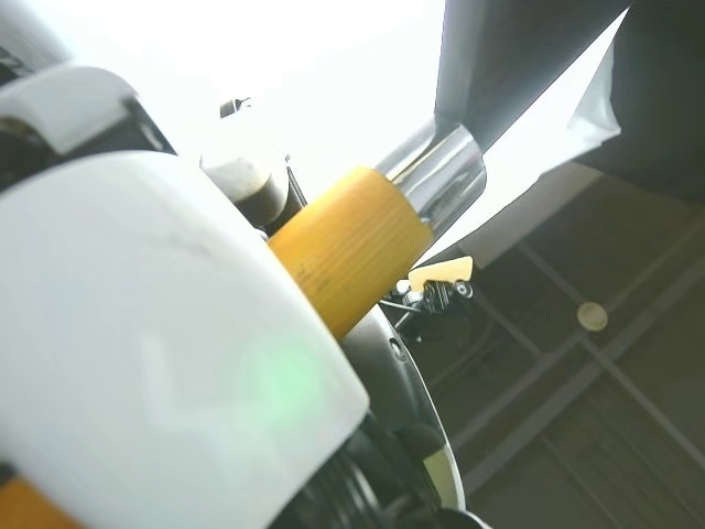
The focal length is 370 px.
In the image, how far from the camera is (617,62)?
21.27 inches

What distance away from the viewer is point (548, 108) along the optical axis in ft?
1.746

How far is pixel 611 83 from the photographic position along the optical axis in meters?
0.574

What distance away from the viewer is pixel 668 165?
0.847 meters

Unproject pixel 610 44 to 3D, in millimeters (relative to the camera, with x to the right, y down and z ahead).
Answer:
(342, -353, 493)

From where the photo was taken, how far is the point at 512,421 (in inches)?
88.58

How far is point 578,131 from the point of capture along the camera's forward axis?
634mm

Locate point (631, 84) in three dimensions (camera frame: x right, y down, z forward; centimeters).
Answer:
(43.9, -35.2, 58.3)

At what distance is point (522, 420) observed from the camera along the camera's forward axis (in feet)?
7.363

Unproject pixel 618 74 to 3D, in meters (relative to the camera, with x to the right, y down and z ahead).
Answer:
(0.400, -0.353, 0.559)

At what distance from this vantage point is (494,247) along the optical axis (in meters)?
2.161

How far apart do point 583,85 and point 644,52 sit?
4.19 inches

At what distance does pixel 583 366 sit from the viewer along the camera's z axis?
89.31 inches

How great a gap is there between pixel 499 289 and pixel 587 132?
182.7 centimetres
